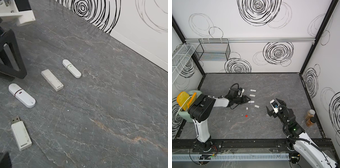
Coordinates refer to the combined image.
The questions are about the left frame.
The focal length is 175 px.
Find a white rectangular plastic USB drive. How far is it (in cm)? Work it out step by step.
Position in the image: (20, 134)
Opposite edges: (14, 117), (26, 148)
Apparent size = √((26 - 14)² + (148 - 117)²) = 33 px
Actual size ≈ 5.2 cm
Depth = focal length × actual size / apparent size = 175 × 5.2 / 33 = 27.6 cm
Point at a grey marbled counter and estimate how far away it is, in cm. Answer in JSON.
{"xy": [119, 111], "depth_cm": 37.9}
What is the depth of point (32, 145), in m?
0.27
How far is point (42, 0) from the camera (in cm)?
65.8
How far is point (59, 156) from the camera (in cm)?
27.0
